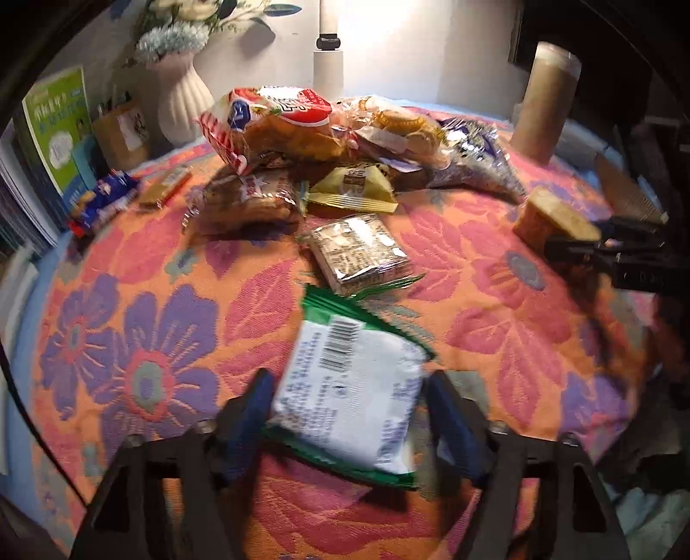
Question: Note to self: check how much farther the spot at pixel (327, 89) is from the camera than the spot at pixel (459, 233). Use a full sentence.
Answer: The camera's distance to the spot at pixel (327, 89) is greater than its distance to the spot at pixel (459, 233) by 13.5 cm.

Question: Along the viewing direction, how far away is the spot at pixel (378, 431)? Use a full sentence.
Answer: The distance from the camera to the spot at pixel (378, 431) is 9.2 cm.

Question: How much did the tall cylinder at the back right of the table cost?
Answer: I can't tell its price from the photo.

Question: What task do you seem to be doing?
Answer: I seem to be picking up or handling packaged snacks on a table.

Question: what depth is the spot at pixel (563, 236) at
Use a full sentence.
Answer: The z-distance from the camera to the spot at pixel (563, 236) is 14.3 cm.

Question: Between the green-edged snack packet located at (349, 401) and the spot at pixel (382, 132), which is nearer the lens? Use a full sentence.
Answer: Comparing the spot at pixel (382, 132) and the green-edged snack packet located at (349, 401), the smaller distance from the camera belongs to the green-edged snack packet located at (349, 401).

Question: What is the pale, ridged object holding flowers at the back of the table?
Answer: It is a vase with flowers in it.

